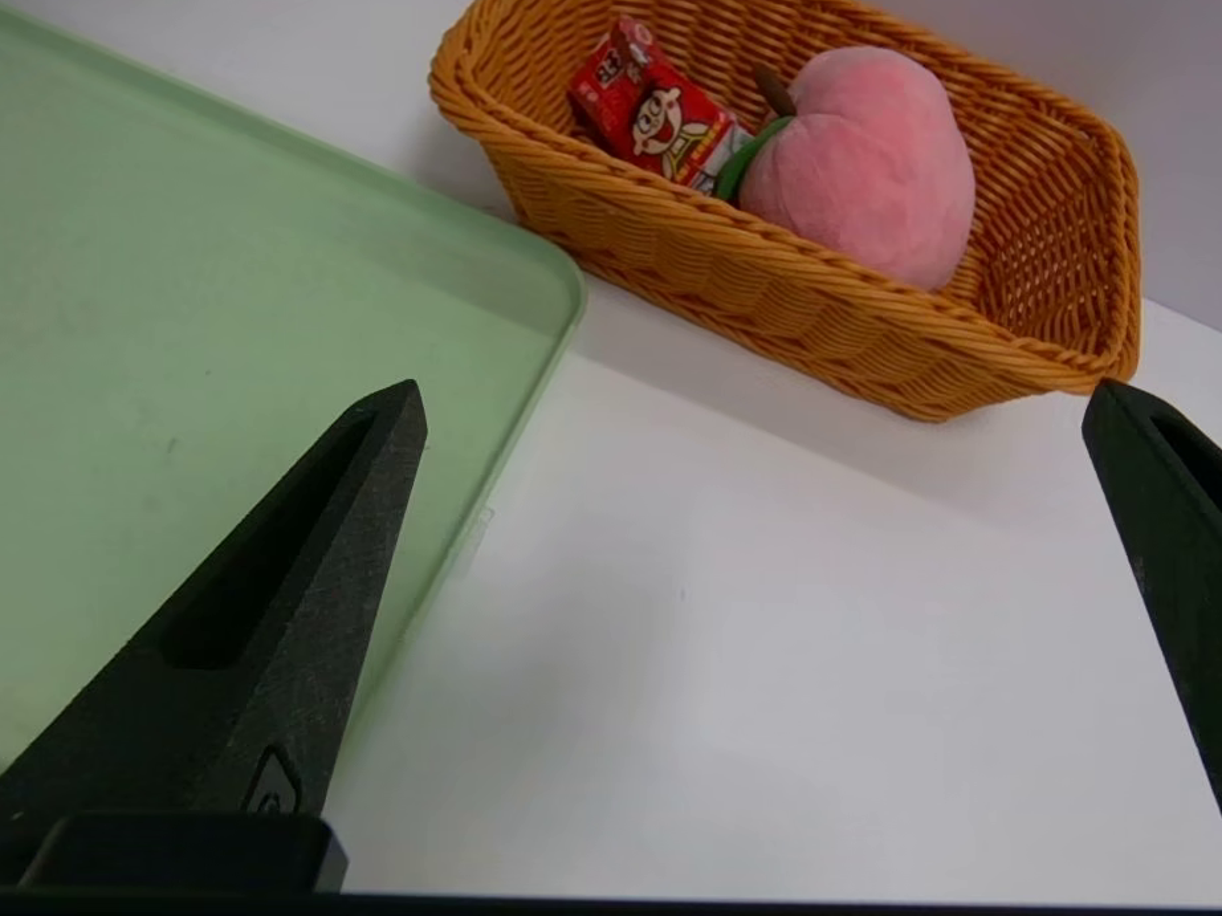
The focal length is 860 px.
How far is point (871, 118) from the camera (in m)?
0.352
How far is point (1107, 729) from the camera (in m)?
0.338
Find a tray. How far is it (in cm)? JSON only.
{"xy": [137, 277], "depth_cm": 32.9}
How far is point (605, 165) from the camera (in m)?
0.303
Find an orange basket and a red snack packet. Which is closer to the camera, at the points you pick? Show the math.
Orange basket: pixel (826, 310), depth ≈ 33.9 cm
Red snack packet: pixel (667, 129), depth ≈ 38.0 cm
Depths: 33.9 < 38.0
Answer: orange basket
